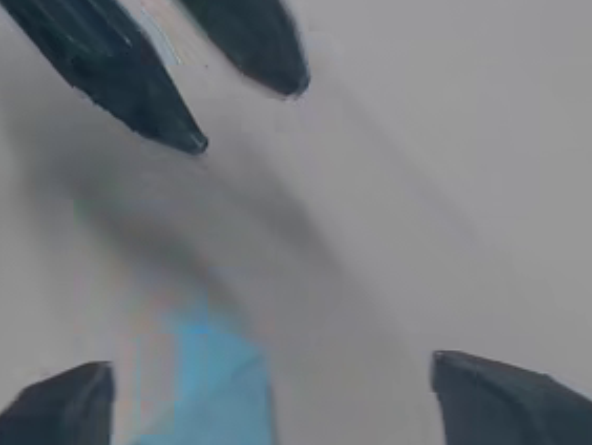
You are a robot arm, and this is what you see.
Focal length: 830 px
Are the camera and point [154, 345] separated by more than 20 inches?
nope

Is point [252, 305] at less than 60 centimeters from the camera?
yep

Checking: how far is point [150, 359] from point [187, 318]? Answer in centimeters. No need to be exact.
approximately 2 centimeters

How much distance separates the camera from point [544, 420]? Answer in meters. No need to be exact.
approximately 0.08 meters

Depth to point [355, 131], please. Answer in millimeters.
approximately 313 millimeters

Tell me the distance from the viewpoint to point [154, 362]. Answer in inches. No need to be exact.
approximately 9 inches

